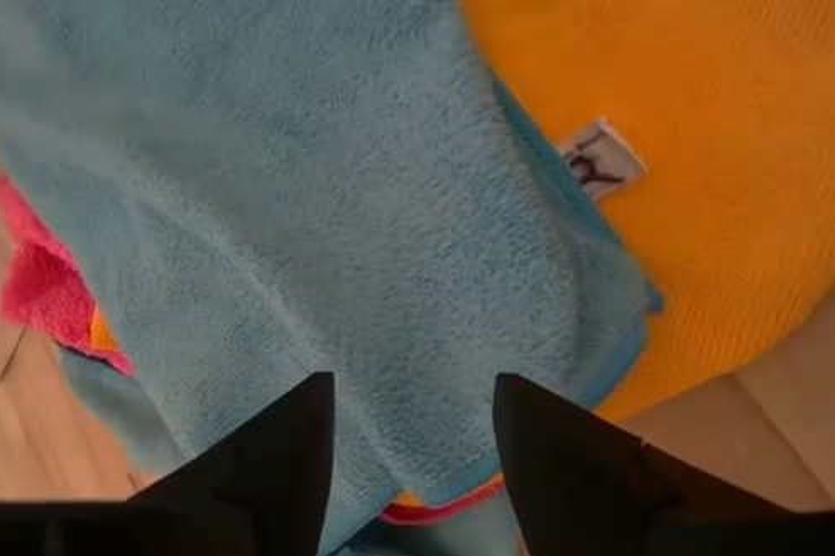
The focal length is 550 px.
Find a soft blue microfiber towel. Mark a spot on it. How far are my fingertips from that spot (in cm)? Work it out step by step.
Where the fingertips would meet: at (425, 405), depth: about 11.0 cm
Soft blue microfiber towel: at (293, 191), depth: about 16.4 cm
Forward = object depth - fingertip depth = 16.4 - 11.0 = 5.4 cm
Right of the fingertips: about -3.4 cm
Down from the fingertips: about -5.5 cm
Total distance = sqrt(forward^2 + right^2 + down^2) = sqrt(5.4^2 + (-3.4)^2 + (-5.5)^2) = 8.4 cm
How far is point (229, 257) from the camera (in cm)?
15.9
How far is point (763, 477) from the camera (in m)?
0.152
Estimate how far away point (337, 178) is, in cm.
16.1
